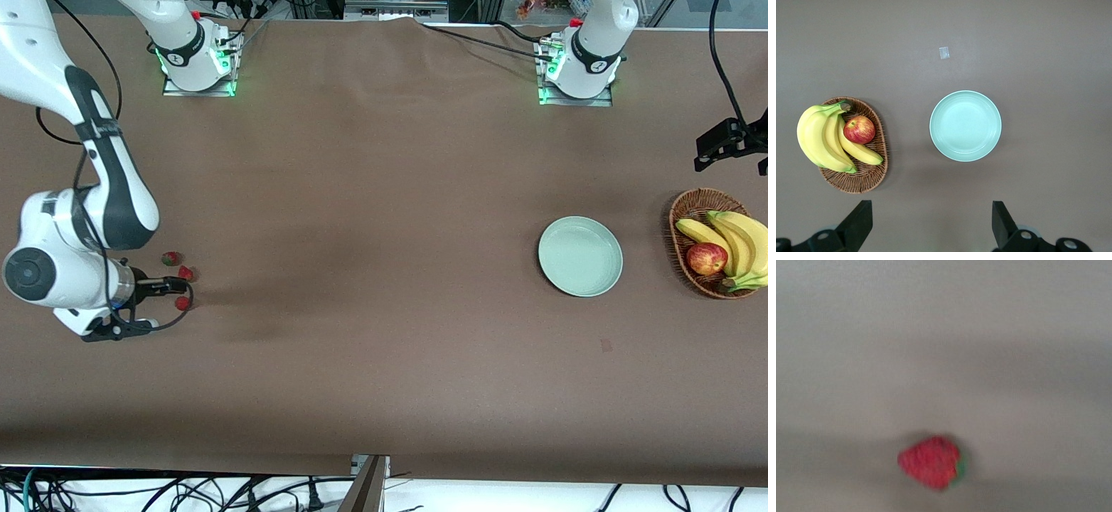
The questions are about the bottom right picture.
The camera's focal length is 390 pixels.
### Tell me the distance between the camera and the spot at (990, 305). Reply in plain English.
The distance from the camera to the spot at (990, 305) is 22.1 cm.

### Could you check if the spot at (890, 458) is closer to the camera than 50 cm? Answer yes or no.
yes

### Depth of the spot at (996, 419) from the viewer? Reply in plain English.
The spot at (996, 419) sits 23.6 cm from the camera.

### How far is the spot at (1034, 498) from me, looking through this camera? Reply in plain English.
The estimated depth of the spot at (1034, 498) from the camera is 24.7 cm.

